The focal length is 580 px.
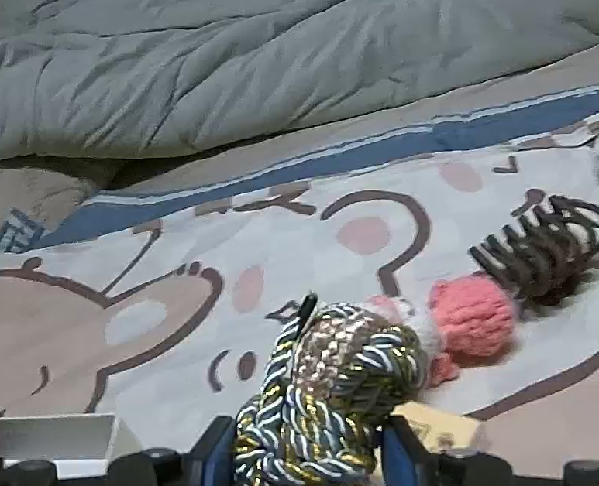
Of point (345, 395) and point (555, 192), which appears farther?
point (555, 192)

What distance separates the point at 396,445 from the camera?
0.112m

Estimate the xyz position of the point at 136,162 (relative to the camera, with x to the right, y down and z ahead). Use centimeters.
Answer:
(-24.0, -12.2, 83.0)

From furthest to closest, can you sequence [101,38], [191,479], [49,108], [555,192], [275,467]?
1. [101,38]
2. [49,108]
3. [555,192]
4. [275,467]
5. [191,479]

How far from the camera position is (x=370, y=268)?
1.483ft

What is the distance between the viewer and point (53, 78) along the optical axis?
0.704 meters

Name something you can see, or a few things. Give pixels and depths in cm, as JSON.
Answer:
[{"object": "small yellow tag", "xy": [439, 432], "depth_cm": 29.4}, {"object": "pink crochet toy", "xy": [465, 326], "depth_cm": 33.8}]

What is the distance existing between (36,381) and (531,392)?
42.9 centimetres

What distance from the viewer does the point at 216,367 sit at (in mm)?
426

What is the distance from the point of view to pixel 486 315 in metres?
0.333

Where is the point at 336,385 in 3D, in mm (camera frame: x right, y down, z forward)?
(8, 32, 127)

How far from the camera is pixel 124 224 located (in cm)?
62.3

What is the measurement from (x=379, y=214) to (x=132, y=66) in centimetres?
43.0

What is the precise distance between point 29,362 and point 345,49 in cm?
50.4

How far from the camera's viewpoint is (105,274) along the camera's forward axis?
1.887 ft

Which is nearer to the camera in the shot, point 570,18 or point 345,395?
point 345,395

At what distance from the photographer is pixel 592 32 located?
63.5 cm

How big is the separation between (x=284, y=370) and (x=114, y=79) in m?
0.668
